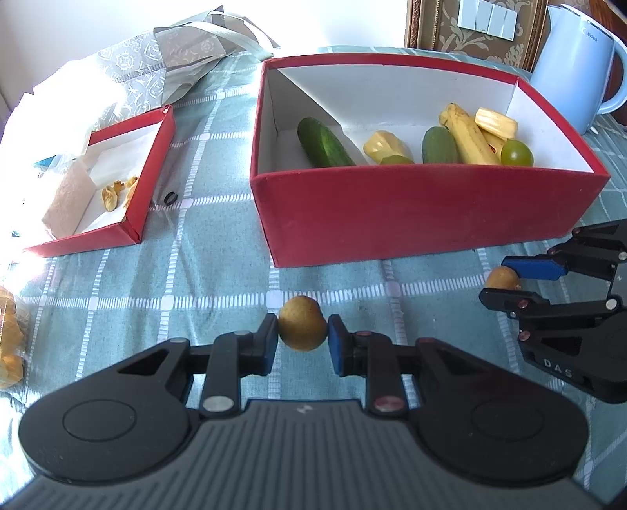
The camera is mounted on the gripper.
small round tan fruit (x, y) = x=303, y=328
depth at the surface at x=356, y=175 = 148 millimetres
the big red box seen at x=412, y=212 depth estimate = 176 millimetres
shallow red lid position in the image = x=137, y=196
